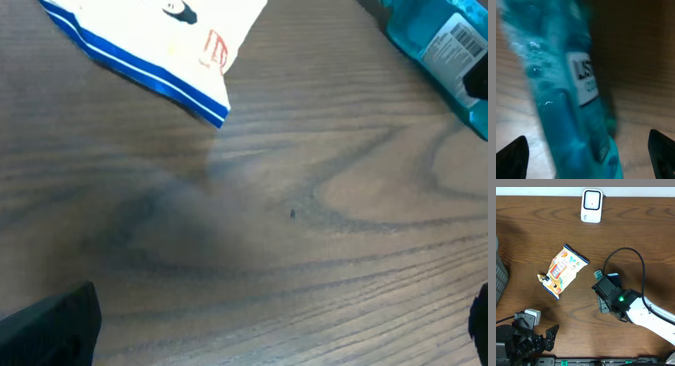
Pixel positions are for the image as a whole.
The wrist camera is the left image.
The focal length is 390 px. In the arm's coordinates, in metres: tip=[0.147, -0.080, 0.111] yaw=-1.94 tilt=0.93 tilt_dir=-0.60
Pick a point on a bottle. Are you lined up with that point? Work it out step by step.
Bottle: at (443, 47)
Where the gripper would land if lowered straight down: (213, 327)
Error right in the image ≈ 0.146 m
Error up in the image ≈ 0.191 m
Image right, in the arm's axes = (cos(yaw), sin(yaw)) = (cos(-1.94), sin(-1.94)) = (-0.361, -0.933)
Image up, in the arm's axes = (-sin(yaw), cos(yaw)) = (0.933, -0.361)
Move = error right * image right + error up * image up = 0.146 * (-0.361, -0.933) + 0.191 * (0.933, -0.361) = (0.125, -0.205) m
Target = tip + move = (0.147, -0.080) + (0.125, -0.205) = (0.272, -0.285) m
Distance to move = sqrt(0.125^2 + (-0.205)^2) = 0.240 m
Lined up (within 0.02 m)? 0.240 >= 0.02, so no
